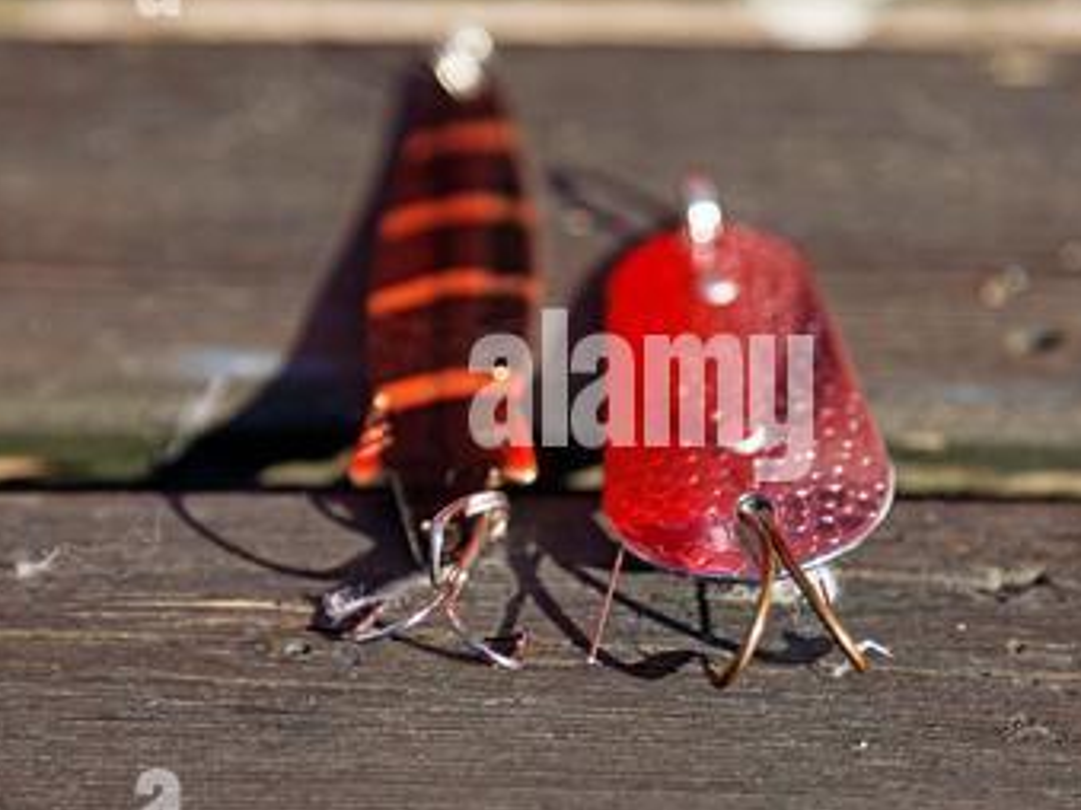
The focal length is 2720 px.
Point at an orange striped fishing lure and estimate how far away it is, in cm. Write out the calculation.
Pixel: (441, 323)
Edges: (416, 623), (467, 30)
Apparent size = √((467 − 416)² + (623 − 30)²) = 595 px
Real size ≈ 6.4 cm
Depth = focal length × real size / apparent size = 2720 × 6.4 / 595 = 29.3 cm
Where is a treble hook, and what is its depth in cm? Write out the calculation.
Pixel: (763, 597)
Edges: (607, 588), (888, 648)
Apparent size = √((888 − 607)² + (648 − 588)²) = 287 px
Real size ≈ 2.6 cm
Depth = focal length × real size / apparent size = 2720 × 2.6 / 287 = 24.6 cm
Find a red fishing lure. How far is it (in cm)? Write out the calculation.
Pixel: (738, 412)
Edges: (693, 183), (853, 661)
Apparent size = √((853 − 693)² + (661 − 183)²) = 504 px
Real size ≈ 4.9 cm
Depth = focal length × real size / apparent size = 2720 × 4.9 / 504 = 26.4 cm
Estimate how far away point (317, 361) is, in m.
0.287
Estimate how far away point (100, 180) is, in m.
0.315
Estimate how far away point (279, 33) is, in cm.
34.2
